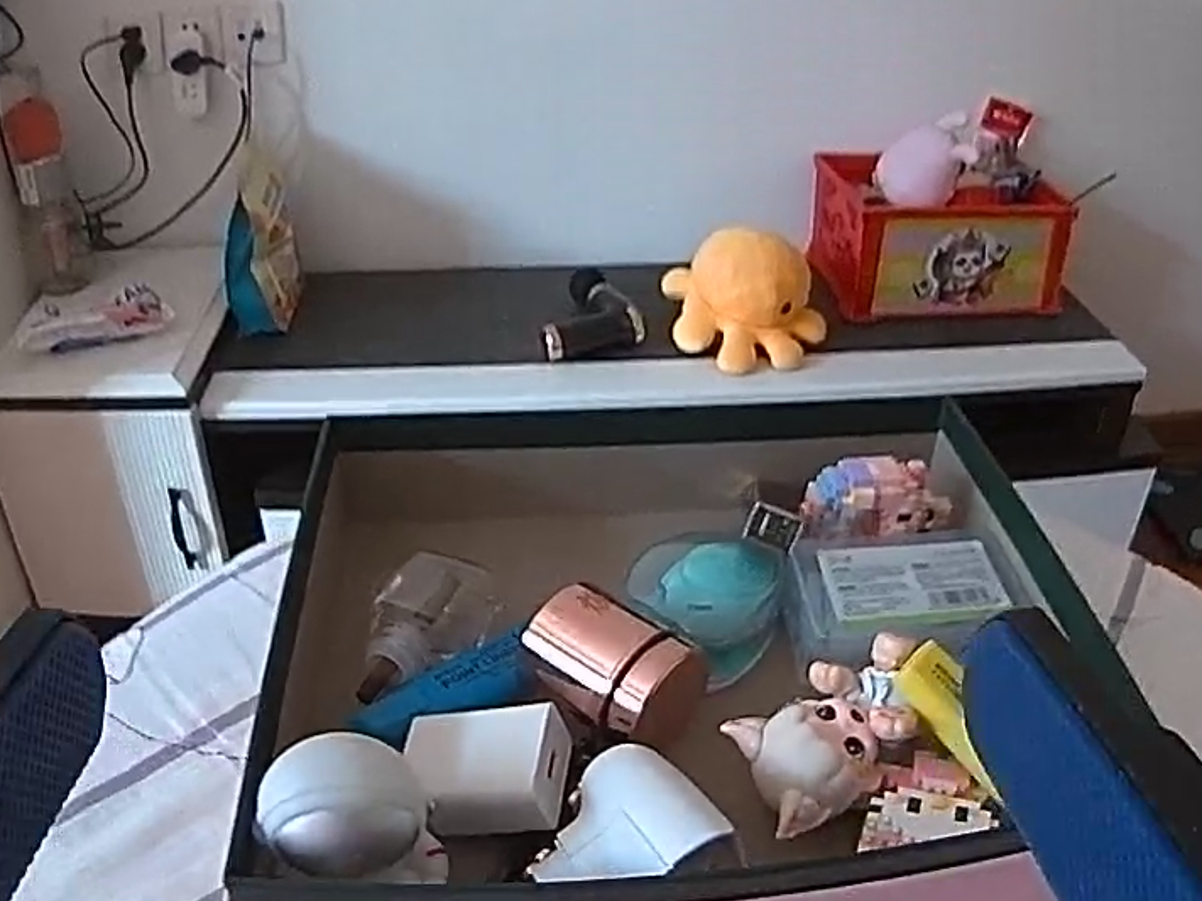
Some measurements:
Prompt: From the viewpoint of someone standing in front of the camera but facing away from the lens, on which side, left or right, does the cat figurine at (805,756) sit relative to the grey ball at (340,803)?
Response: right

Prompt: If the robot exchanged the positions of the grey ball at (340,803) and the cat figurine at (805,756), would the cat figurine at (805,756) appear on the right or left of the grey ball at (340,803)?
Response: left

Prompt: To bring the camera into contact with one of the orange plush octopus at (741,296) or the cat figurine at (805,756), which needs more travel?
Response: the orange plush octopus

